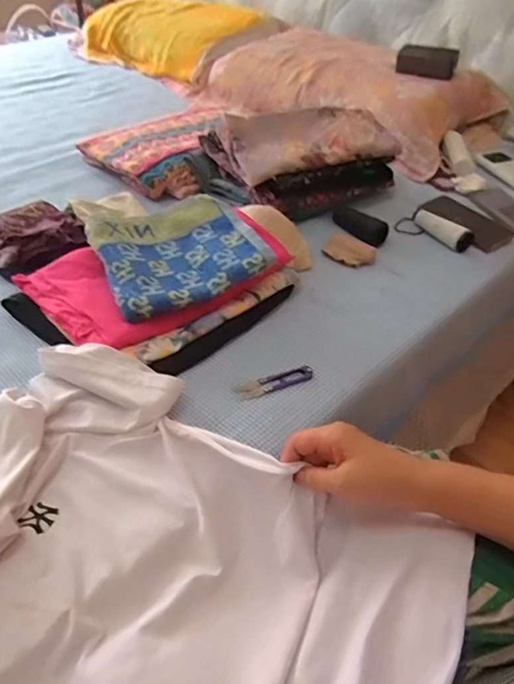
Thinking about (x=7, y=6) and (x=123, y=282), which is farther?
(x=7, y=6)

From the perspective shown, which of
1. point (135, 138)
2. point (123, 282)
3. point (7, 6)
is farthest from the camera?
point (7, 6)

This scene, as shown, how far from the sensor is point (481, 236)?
0.858 meters

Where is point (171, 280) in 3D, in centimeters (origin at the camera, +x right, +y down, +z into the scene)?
(-11.0, -7.9, 64.2)

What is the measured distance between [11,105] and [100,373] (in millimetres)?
1055

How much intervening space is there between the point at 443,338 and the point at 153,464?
0.456 m

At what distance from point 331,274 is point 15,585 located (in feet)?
1.904

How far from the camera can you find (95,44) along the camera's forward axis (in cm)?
156.6

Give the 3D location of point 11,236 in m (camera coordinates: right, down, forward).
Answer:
(-0.348, -0.150, 0.711)

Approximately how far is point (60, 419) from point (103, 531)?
5.42 inches

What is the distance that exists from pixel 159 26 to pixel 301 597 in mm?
1622

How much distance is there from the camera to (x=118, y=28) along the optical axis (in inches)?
59.73

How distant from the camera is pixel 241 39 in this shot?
4.211ft

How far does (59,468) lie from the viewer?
1.612ft

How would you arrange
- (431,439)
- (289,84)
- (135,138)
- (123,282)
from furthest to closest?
(289,84) → (135,138) → (431,439) → (123,282)

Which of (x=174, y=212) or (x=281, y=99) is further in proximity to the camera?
(x=281, y=99)

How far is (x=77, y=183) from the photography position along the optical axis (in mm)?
966

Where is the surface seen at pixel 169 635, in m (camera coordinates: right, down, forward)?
(-0.071, 0.238, 0.396)

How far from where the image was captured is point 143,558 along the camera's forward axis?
0.440m

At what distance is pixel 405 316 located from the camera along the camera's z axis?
0.724 m

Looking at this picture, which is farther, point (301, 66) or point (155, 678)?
point (301, 66)

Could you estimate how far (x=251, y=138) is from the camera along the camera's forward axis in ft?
2.841

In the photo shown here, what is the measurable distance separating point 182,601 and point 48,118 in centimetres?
120.5
